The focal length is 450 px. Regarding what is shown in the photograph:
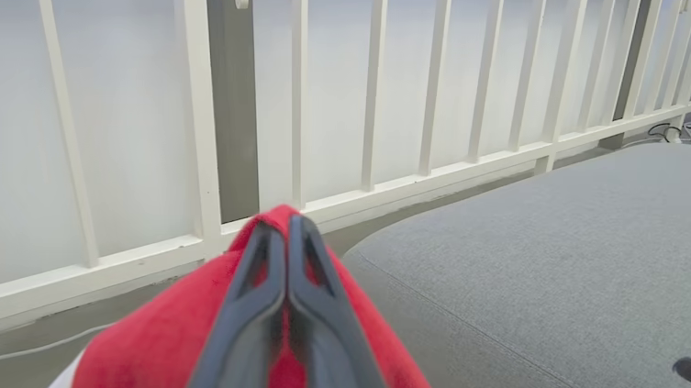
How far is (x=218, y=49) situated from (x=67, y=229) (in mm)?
478

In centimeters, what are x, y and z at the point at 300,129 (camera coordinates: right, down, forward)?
(-8.5, -12.1, 84.2)

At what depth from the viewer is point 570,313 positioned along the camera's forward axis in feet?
1.610

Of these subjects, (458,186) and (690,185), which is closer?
(690,185)

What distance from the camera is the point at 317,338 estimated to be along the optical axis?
7.2 centimetres

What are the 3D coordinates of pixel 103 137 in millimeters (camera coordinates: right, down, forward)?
(-475, -114, 822)

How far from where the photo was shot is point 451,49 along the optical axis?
118.5cm

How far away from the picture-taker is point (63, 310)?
32.33 inches

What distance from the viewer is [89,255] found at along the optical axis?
2.096 ft

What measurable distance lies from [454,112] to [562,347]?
0.899 metres

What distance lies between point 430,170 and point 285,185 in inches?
14.00

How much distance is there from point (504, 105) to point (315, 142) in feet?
1.997

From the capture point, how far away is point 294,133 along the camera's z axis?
856 mm

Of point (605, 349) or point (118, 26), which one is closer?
point (605, 349)

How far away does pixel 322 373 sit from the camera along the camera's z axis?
0.067 m

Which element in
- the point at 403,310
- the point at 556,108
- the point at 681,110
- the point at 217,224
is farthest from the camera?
the point at 681,110

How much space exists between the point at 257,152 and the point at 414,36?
0.492 metres

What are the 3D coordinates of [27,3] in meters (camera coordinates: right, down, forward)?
(-0.525, -0.321, 0.668)

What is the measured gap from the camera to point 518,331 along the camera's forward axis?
0.481m

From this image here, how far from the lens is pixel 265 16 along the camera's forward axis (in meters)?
0.942

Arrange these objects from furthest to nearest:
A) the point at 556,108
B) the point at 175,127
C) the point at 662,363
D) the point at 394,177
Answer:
the point at 556,108, the point at 394,177, the point at 175,127, the point at 662,363

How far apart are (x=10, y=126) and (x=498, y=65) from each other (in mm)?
1205

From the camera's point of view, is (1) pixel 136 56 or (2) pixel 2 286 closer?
(2) pixel 2 286
